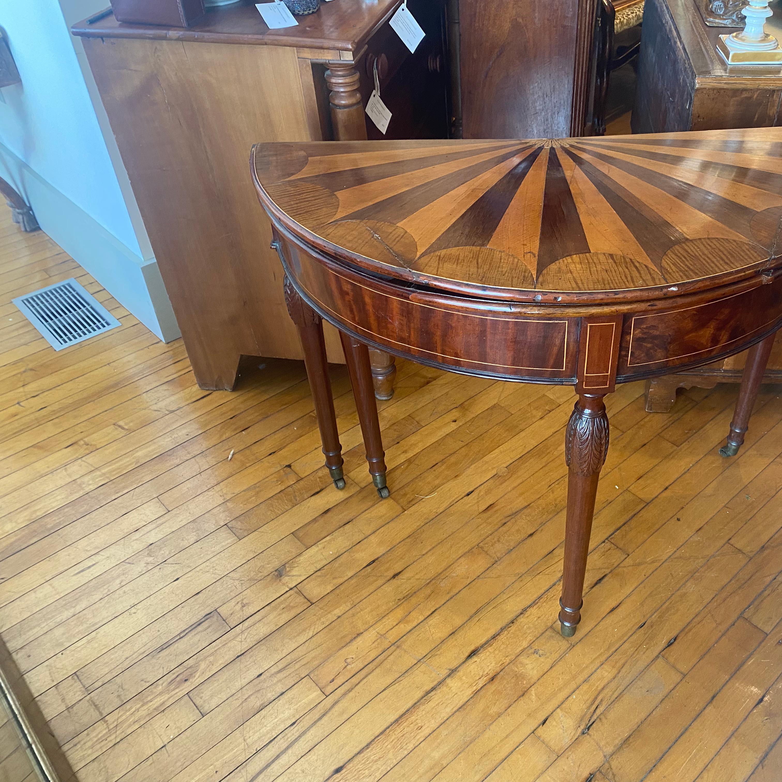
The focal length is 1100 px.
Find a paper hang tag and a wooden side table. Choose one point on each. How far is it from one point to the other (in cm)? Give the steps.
Paper hang tag: pixel (377, 105), depth ≈ 223.0 cm
Wooden side table: pixel (549, 267), depth ≈ 153.2 cm
Gap in the image plane ≈ 52.3 cm
Depth gap = 223.0 - 153.2 = 69.8 cm
Straight-line distance = √(gap in the image plane² + depth gap²) = √(52.3² + 69.8²) = 87.2 cm
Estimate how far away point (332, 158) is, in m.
1.822
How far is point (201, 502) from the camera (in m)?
2.279
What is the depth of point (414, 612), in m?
2.048
